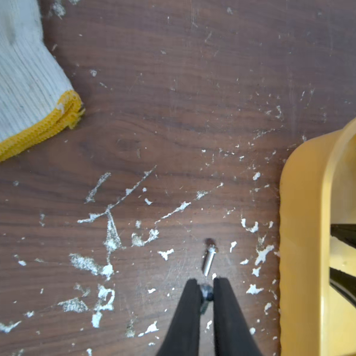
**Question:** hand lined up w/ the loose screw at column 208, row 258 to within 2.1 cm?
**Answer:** Nope

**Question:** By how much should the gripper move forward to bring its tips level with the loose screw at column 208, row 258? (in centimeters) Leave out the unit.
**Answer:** 5.6

